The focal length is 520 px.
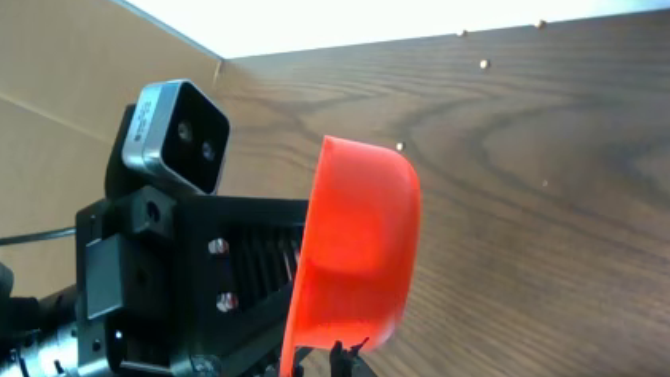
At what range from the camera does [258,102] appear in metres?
0.764

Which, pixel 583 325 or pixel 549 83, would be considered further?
pixel 549 83

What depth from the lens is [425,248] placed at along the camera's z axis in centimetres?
43.2

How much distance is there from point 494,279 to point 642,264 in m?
0.090

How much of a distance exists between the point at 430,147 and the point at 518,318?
0.571ft

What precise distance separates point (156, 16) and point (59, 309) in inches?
29.76

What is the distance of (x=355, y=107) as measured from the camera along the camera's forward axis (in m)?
0.578

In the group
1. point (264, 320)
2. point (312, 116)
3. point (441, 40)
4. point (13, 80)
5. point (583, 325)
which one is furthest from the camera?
point (13, 80)

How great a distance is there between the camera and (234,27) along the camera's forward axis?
0.743m

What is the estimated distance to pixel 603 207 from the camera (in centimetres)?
34.5

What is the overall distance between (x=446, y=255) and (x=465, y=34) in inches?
8.29

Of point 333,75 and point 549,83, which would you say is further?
point 333,75

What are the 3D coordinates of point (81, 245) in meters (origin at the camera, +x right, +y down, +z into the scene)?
(-0.086, 0.019, 0.165)

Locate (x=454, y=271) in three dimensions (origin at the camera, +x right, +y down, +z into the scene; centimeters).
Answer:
(8.8, 6.3, 40.4)

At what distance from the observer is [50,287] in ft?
2.666

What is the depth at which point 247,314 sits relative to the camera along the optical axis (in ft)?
0.533

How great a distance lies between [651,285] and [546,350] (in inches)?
2.70

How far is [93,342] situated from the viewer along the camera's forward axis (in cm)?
14.7

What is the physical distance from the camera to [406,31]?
0.545m

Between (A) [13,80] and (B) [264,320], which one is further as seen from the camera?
(A) [13,80]

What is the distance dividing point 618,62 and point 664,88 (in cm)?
3.8

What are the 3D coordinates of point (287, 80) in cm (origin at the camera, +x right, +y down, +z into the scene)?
(-6.8, -14.9, 72.0)

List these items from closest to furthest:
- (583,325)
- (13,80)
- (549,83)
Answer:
1. (583,325)
2. (549,83)
3. (13,80)
